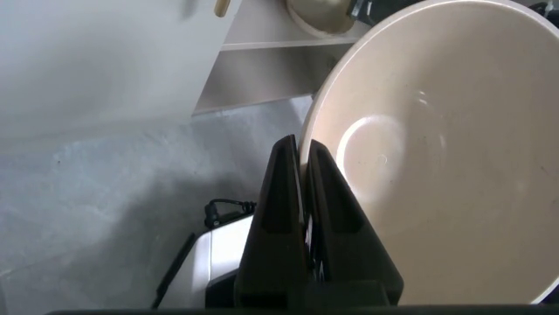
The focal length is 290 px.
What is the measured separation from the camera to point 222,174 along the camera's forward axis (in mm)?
796

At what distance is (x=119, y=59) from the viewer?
33.6cm

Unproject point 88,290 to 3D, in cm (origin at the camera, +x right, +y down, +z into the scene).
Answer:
(-42.0, 28.7, 62.4)

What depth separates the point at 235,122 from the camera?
2.743 feet

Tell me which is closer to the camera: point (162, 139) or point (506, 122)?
point (506, 122)

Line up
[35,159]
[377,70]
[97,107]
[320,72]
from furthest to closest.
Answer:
[320,72] → [35,159] → [97,107] → [377,70]

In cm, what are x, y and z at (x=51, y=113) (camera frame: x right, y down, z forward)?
(-33.5, -7.0, 41.7)

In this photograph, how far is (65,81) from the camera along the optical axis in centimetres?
34.6

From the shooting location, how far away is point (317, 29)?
0.471 m

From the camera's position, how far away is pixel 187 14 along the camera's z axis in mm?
293

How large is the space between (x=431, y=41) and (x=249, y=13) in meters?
0.366

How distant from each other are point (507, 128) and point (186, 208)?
0.711m

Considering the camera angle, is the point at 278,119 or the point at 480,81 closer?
the point at 480,81

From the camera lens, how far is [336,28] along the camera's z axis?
0.489 metres

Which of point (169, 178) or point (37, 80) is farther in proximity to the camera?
point (169, 178)

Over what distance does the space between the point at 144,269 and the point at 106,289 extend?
0.280ft

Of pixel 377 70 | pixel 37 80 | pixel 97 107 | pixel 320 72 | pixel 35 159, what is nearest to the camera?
pixel 377 70

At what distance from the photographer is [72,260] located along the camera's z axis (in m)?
0.614

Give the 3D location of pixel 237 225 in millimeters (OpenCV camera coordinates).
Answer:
(-80, 126, 556)

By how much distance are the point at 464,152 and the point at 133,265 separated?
727 millimetres

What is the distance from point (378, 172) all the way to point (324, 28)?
0.404 metres

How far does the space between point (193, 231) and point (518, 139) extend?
719mm

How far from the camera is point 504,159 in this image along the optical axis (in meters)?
0.137
